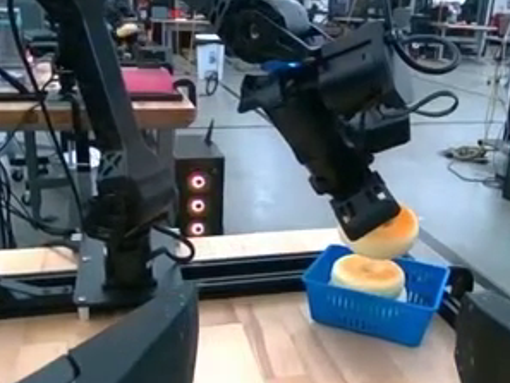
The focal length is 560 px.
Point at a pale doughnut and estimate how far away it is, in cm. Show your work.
Position in the image: (368, 275)
Opposite edges: (334, 267), (404, 282)
Size in pixels = √((404 − 334)² + (282 − 267)²) = 72 px
Physical size ≈ 8.1 cm
Depth = focal length × physical size ÷ size in pixels = 560 × 8.1 ÷ 72 = 63.0 cm
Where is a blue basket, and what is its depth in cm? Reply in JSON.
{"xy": [347, 310], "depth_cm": 63.0}
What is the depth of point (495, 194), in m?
3.767
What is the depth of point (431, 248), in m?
2.883
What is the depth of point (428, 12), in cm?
487.1
